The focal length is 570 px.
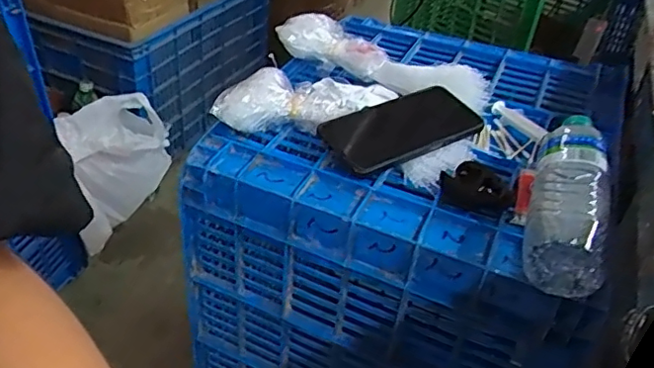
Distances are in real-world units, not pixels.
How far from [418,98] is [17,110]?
45.8cm

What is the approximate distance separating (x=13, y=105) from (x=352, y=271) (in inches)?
13.74

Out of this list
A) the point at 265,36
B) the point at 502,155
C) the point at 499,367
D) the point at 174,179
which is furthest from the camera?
the point at 265,36

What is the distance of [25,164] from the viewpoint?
0.24 meters

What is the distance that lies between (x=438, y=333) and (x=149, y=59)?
115.6 cm

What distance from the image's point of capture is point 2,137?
0.23 metres

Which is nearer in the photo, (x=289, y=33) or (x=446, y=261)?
(x=446, y=261)

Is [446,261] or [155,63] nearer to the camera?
[446,261]

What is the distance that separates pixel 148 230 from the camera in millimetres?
1551

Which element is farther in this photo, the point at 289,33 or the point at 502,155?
the point at 289,33

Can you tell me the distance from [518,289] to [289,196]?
212 mm

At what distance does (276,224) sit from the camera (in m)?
0.55

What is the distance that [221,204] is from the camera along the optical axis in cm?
56.2

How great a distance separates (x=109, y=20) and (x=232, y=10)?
471 millimetres

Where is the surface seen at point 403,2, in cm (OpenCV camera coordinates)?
(22.4, -53.1, 168.4)

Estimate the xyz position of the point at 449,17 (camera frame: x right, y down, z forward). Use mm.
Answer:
(340, -464, 1601)

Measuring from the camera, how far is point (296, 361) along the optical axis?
0.66 m

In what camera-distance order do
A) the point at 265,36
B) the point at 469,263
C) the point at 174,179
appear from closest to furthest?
1. the point at 469,263
2. the point at 174,179
3. the point at 265,36

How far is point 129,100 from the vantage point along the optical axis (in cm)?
129.0

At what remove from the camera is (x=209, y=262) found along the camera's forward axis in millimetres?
628

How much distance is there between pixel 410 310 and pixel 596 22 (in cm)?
104.7

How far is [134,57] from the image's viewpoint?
1.40 m

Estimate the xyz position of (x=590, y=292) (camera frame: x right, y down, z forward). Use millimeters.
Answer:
(190, 78, 416)
